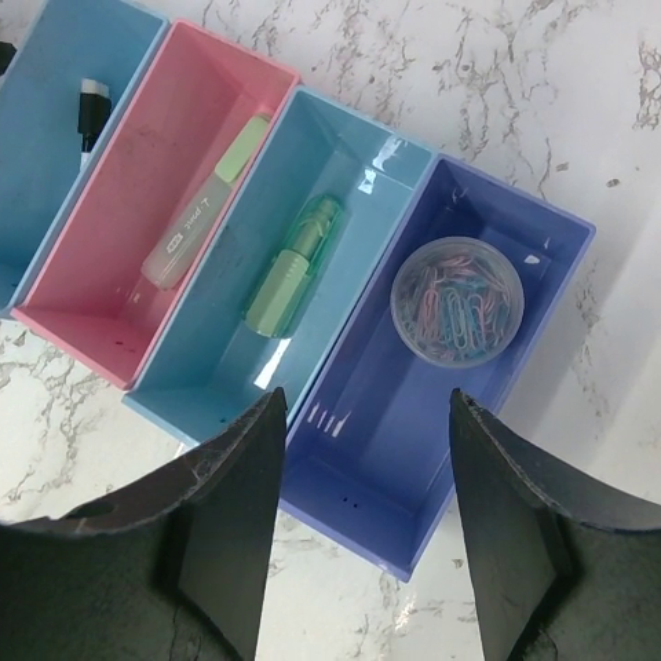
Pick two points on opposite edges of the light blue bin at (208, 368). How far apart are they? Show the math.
Physical size ≈ 16.5 cm
Edge pixels: (189, 442), (368, 120)
Size in pixels = √((368 − 189)² + (442 − 120)²) = 368 px
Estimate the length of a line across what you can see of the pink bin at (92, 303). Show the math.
Physical size ≈ 16.5 cm
Edge pixels: (69, 352), (240, 47)
Size in pixels = √((240 − 69)² + (352 − 47)²) = 350 px
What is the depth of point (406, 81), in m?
0.31
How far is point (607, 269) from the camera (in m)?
0.29
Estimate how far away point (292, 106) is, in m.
0.24
